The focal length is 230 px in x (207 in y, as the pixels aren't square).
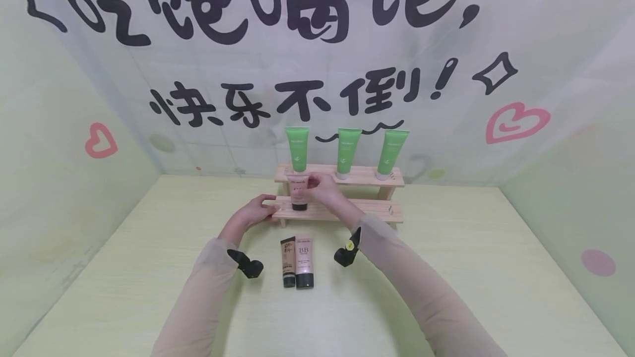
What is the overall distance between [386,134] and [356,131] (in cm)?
5.6

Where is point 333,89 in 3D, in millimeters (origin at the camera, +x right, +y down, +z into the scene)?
(29, -187, 440)

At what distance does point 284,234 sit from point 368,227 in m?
0.248

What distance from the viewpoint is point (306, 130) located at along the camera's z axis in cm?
45.2

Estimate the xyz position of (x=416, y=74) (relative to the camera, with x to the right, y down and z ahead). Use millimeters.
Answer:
(183, -213, 432)

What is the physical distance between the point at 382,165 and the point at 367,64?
0.701 ft

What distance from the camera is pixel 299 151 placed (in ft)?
1.560

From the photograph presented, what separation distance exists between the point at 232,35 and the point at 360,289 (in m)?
0.542

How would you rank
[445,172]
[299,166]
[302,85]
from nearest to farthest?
1. [302,85]
2. [299,166]
3. [445,172]

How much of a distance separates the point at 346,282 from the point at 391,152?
0.987 feet

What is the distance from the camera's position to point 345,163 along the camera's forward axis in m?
0.485

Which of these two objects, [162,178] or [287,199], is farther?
[162,178]

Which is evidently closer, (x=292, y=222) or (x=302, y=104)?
(x=302, y=104)

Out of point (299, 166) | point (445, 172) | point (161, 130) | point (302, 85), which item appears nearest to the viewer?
point (302, 85)

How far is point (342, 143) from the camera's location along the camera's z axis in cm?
45.6

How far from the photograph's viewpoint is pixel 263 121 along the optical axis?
1.675 feet

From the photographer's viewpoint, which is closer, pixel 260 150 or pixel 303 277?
pixel 303 277

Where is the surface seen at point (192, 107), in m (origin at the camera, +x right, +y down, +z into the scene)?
(-0.269, -0.165, 0.491)

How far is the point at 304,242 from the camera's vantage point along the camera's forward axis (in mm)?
504

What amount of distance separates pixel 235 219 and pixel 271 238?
0.129 metres

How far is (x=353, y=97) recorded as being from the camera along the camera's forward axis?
0.453 meters

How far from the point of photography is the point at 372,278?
1.495 feet

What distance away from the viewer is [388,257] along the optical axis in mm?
329
